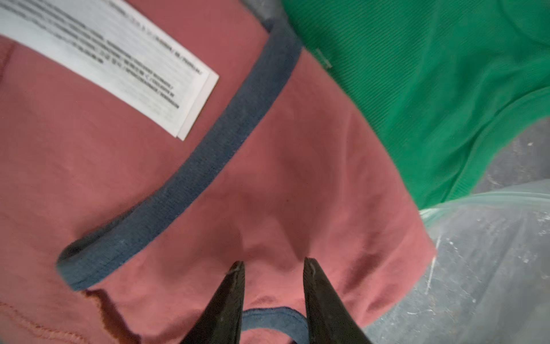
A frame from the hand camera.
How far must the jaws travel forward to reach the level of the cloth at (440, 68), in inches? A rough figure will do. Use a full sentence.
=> In the gripper's forward direction, the gap from the tips to the cloth at (440, 68) measures 3 inches.
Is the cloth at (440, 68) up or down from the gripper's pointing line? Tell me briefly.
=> The gripper should go up.
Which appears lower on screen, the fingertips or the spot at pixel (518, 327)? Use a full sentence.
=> In the picture, the spot at pixel (518, 327) appears lower than the fingertips.
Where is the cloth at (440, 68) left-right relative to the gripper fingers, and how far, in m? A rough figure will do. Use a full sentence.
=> The sideways correction needed to align the end effector with the cloth at (440, 68) is 0.10 meters right.
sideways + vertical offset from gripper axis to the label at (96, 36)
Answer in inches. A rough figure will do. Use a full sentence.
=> It's 3 inches left and 4 inches up in the gripper's frame.
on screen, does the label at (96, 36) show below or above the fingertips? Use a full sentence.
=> In the image, the label at (96, 36) is above the fingertips.
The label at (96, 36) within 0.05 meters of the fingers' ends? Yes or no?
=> No
